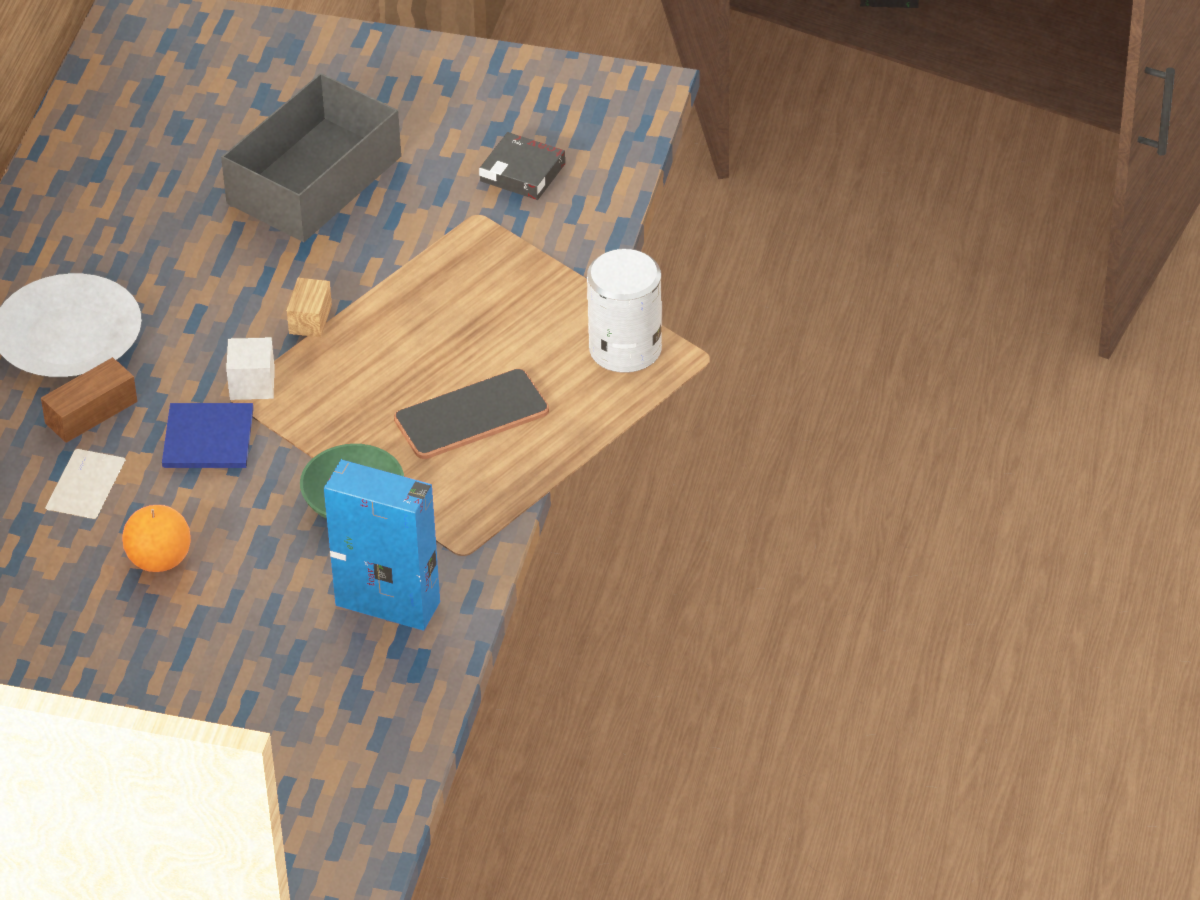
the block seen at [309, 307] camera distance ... 4.12 m
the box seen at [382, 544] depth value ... 3.78 m
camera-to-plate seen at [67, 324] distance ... 4.15 m
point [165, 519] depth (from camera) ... 3.88 m
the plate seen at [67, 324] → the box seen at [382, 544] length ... 0.55 m
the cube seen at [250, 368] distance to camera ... 4.04 m
